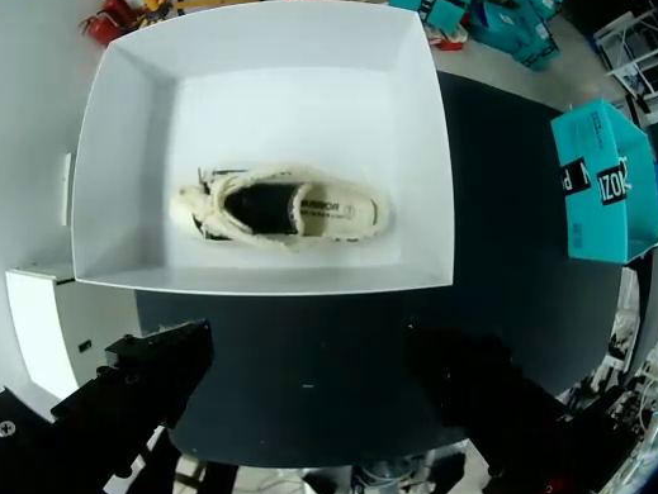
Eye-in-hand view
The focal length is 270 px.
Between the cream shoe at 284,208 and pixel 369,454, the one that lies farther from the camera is pixel 369,454.
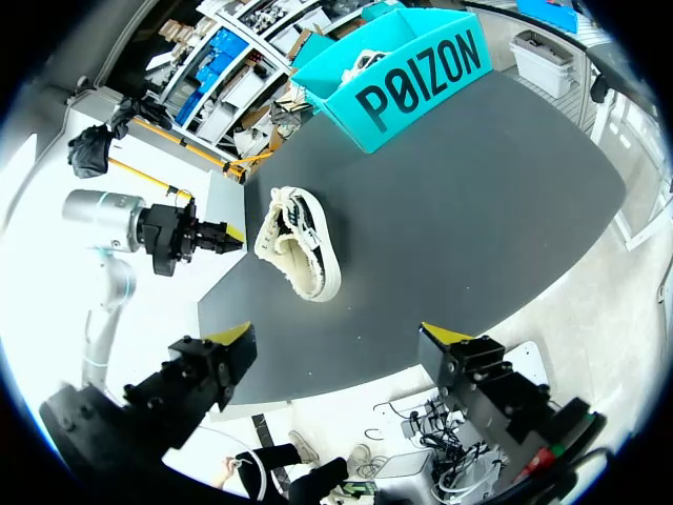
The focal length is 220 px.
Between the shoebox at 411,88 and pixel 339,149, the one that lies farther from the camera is pixel 339,149.
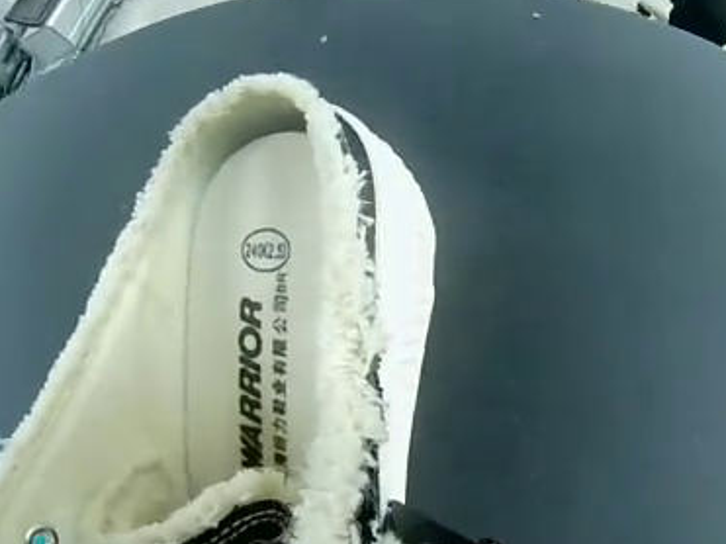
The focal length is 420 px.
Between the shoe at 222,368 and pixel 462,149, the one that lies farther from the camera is pixel 462,149.
